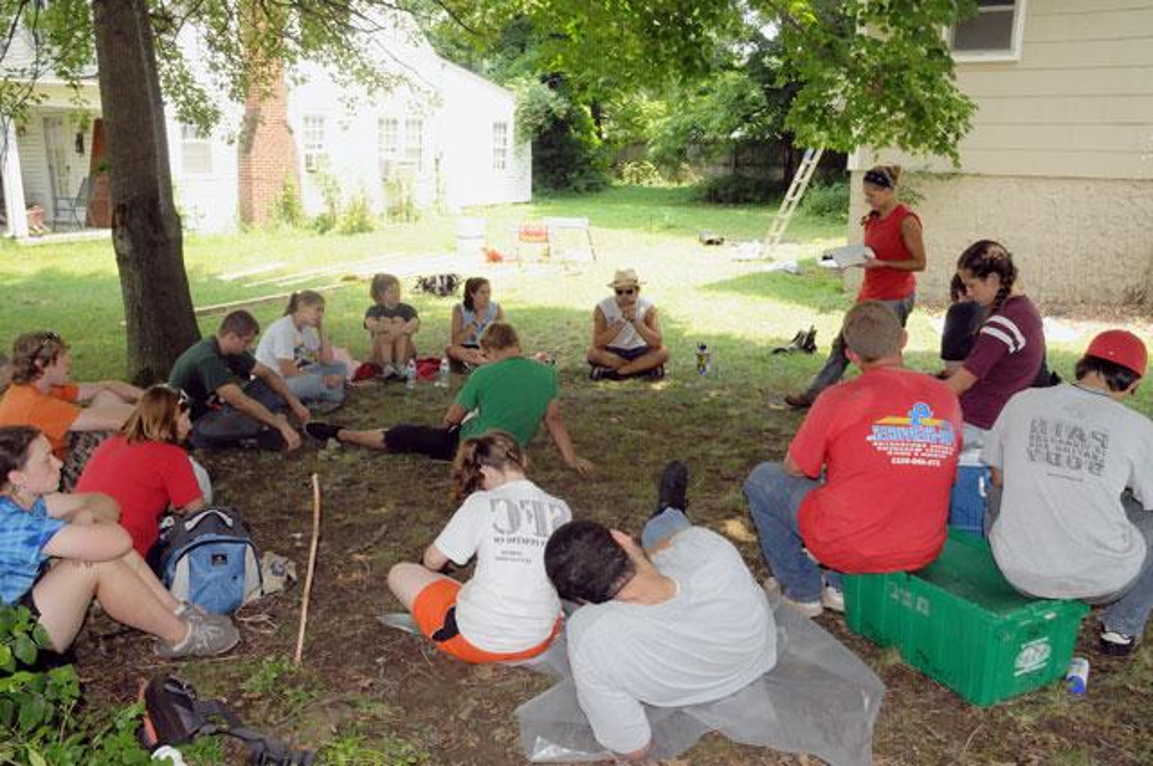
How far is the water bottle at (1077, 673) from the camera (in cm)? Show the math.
Edges: (1080, 656), (1074, 694)
True span ≈ 16.4 cm
Span in the image = √((1080 − 1074)² + (694 − 656)²) = 38 px
Focal length ≈ 930 px
Depth = focal length × true span / span in the image = 930 × 16.4 / 38 = 401.4 cm
